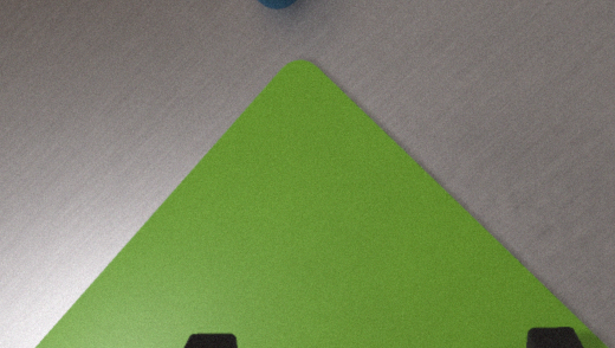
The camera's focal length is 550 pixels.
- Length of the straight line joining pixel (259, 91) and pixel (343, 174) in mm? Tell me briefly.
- ~70 mm
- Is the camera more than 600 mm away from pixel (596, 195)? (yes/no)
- No
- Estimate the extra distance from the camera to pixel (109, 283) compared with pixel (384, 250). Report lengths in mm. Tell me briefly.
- Estimated 55 mm.
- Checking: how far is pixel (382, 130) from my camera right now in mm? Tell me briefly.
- Maybe 302 mm.
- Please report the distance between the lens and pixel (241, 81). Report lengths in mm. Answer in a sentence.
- Pixel (241, 81) sits about 331 mm away.
